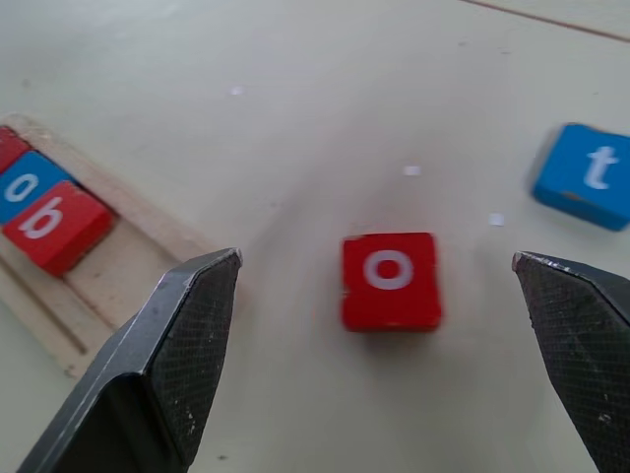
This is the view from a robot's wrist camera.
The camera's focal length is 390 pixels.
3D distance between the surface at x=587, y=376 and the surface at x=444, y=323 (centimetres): 4.5
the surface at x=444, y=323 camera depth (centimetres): 11.6
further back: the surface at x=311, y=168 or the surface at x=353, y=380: surface at x=311, y=168
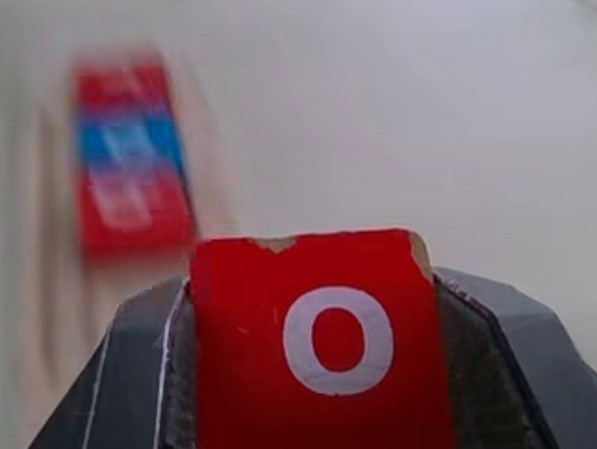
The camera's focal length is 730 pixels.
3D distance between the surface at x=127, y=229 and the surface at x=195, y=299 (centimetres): 11.8
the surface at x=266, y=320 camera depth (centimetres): 9.3
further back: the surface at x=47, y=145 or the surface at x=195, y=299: surface at x=47, y=145
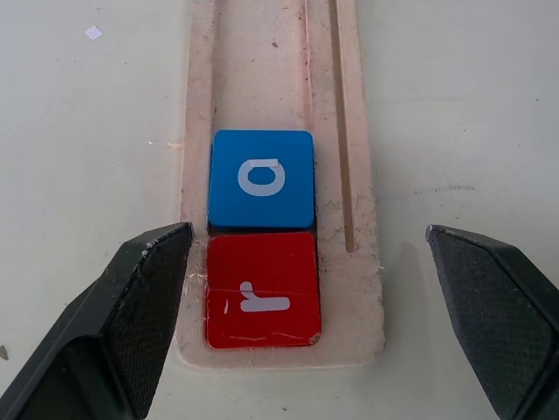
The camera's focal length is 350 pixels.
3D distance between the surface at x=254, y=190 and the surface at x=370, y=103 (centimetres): 5.0
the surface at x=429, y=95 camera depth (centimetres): 11.6
